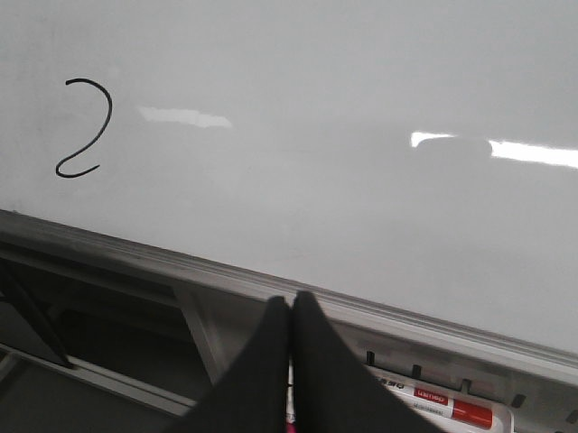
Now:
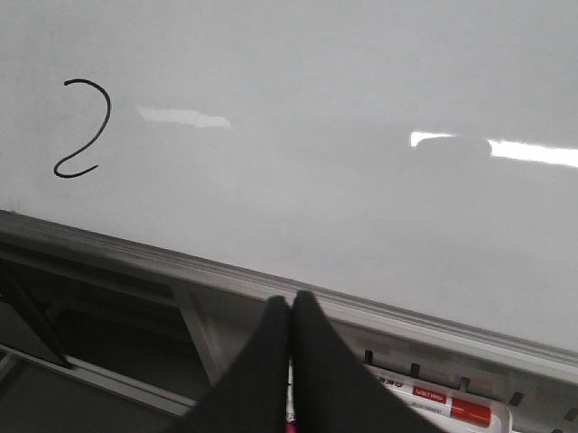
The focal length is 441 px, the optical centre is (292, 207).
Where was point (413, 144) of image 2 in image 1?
[414, 145]
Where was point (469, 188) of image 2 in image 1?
[470, 188]
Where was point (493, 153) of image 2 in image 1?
[494, 154]
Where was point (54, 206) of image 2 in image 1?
[55, 205]
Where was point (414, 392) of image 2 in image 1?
[416, 394]
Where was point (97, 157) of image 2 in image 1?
[98, 157]
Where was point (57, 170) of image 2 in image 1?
[58, 170]
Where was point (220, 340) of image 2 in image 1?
[221, 341]
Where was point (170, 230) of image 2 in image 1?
[170, 230]
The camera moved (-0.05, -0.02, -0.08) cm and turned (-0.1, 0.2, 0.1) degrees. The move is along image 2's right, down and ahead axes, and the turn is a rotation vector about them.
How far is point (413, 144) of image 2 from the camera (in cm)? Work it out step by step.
Match in image 1: (414, 145)
Lens distortion: small
With the camera's turn undone = (414, 145) rotated by (0.1, -0.2, -0.1) degrees = (412, 144)
Disparity in x = 412 - 413 = -1 px, too small to triangulate
Estimated depth ≈ 26.1 cm
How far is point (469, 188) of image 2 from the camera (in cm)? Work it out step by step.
Match in image 1: (470, 188)
Lens distortion: small
With the camera's turn undone = (470, 188) rotated by (0.1, -0.2, -0.1) degrees = (468, 187)
Disparity in x = 468 - 469 = -1 px, too small to triangulate
Estimated depth ≈ 25.4 cm
